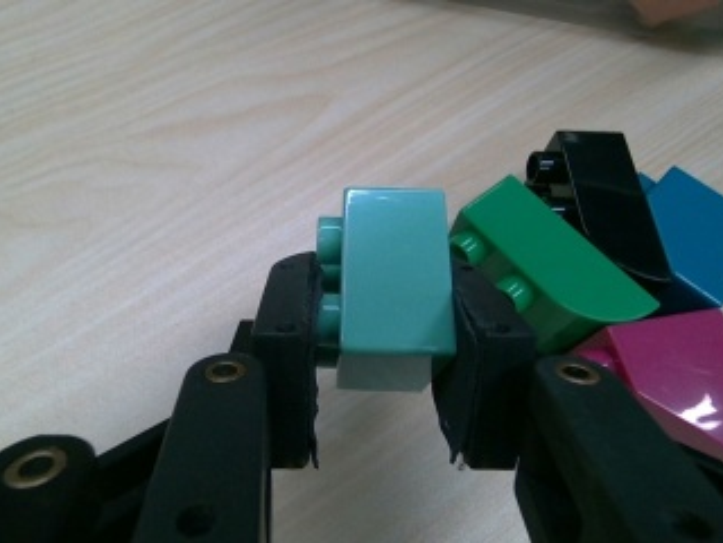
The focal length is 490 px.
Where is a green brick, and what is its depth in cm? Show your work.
Pixel: (554, 272)
Edges: (466, 209), (599, 325)
Apparent span = √((599 - 466)² + (325 - 209)²) = 176 px
True span ≈ 4.1 cm
Distance from the camera = focal length × true span / apparent span = 490 × 4.1 / 176 = 11.4 cm
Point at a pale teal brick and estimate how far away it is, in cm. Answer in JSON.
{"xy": [394, 272], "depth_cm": 9.4}
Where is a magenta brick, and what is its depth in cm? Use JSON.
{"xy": [694, 374], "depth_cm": 10.7}
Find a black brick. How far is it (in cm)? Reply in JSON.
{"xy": [604, 191], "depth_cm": 12.9}
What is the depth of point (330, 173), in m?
0.169
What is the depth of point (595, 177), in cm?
13.1
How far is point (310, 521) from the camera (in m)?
0.121
